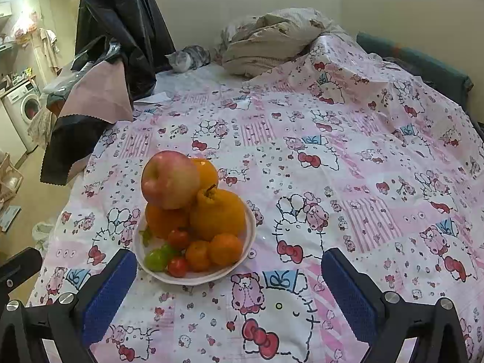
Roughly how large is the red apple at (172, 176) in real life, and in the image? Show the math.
Real size ≈ 7.7 cm
Endpoints: (157, 207), (184, 154)
Size in pixels = √((184 - 157)² + (207 - 154)²) = 59 px
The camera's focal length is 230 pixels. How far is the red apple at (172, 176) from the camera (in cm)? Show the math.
Distance = focal length · real size / size in pixels = 230 · 7.7 / 59 = 30.0 cm
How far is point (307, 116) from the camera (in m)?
0.593
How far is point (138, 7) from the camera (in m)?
0.693
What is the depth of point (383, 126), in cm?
52.2
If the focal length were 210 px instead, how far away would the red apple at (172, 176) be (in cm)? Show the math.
Distance = focal length · real size / size in pixels = 210 · 7.7 / 59 = 27.4 cm
